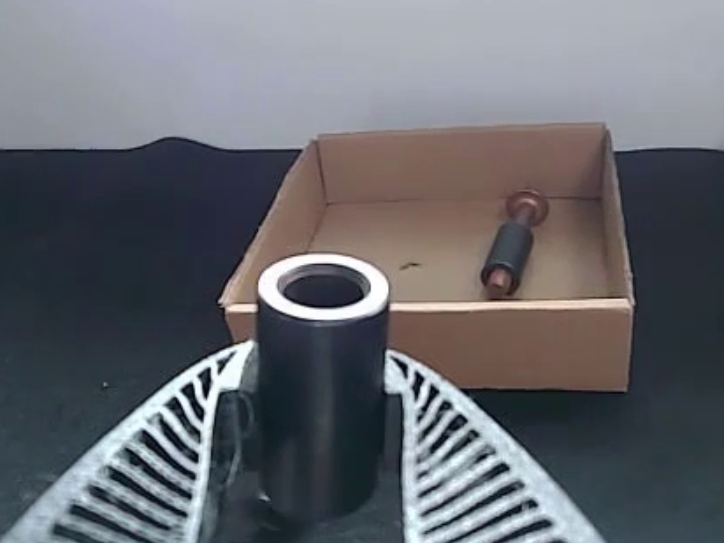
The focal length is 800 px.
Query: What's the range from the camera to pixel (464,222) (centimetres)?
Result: 42.5
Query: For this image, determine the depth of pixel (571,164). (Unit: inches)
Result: 16.5
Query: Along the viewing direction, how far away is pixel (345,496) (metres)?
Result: 0.122
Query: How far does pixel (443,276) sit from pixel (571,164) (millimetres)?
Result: 96
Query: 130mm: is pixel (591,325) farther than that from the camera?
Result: Yes.
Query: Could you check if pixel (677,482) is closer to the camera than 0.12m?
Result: No.
